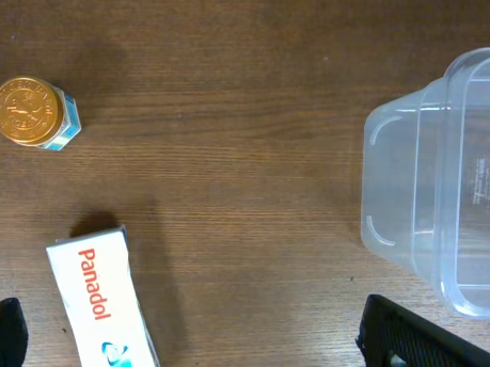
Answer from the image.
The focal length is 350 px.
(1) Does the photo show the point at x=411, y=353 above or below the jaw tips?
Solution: below
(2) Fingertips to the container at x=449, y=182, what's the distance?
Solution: about 149 millimetres
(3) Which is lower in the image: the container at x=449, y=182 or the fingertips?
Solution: the fingertips
